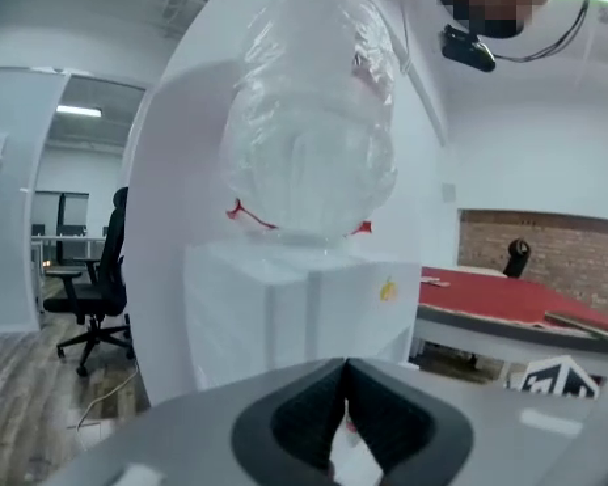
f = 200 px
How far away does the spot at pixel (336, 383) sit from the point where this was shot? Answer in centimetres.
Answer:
~8.5 centimetres.
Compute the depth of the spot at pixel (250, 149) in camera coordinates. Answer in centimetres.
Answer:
~20.9 centimetres.
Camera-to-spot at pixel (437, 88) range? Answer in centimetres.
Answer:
~137.0 centimetres.
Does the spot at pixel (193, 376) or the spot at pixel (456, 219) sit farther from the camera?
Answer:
The spot at pixel (456, 219).
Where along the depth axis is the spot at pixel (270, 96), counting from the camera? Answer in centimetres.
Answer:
~20.1 centimetres.
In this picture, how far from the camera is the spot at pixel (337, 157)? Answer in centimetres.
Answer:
~20.5 centimetres.
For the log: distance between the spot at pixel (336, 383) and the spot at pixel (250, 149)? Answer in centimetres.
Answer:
~22.4 centimetres.
